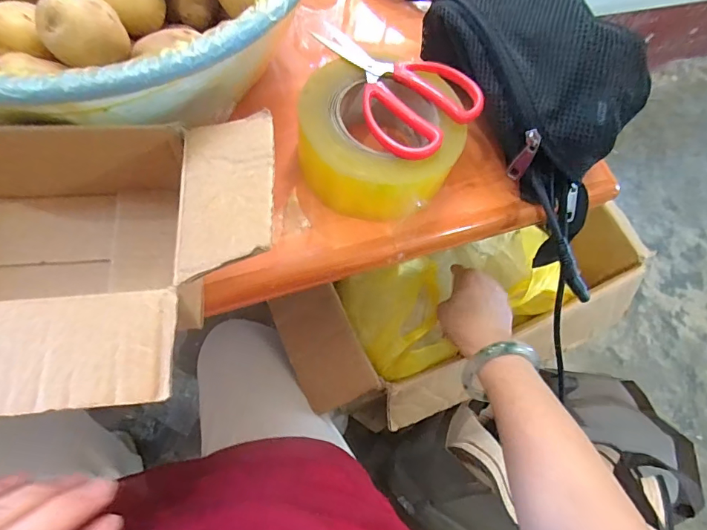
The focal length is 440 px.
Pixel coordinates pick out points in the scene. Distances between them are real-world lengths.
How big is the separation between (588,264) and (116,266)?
0.57 m

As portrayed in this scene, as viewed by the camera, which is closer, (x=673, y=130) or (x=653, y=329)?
(x=653, y=329)

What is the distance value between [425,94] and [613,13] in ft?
4.05

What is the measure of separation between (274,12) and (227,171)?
0.10m

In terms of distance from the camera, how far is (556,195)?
1.195 ft

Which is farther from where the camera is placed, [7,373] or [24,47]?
[24,47]

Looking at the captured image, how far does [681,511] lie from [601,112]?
1.721 ft

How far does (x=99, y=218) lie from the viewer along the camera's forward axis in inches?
12.09

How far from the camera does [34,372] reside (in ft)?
0.66

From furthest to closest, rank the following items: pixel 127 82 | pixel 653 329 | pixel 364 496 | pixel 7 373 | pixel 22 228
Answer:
pixel 653 329
pixel 364 496
pixel 22 228
pixel 127 82
pixel 7 373

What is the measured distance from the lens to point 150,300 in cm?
22.3

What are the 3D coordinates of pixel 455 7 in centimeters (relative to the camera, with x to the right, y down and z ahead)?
(8.1, -20.4, 34.9)

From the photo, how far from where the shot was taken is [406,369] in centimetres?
48.4

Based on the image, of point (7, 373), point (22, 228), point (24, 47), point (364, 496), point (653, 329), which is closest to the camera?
point (7, 373)

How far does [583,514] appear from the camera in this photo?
29.0cm

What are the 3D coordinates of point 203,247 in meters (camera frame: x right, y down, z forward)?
(-0.080, -0.009, 0.235)

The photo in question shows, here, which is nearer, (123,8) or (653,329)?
(123,8)

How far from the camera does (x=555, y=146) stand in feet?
1.08

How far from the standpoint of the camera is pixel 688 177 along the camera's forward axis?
51.47 inches

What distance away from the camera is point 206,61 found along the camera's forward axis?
24.7 centimetres

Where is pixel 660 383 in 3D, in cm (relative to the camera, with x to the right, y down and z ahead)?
(71.7, 27.7, 103.1)

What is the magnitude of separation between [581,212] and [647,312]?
36.03 inches

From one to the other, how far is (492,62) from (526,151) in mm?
72
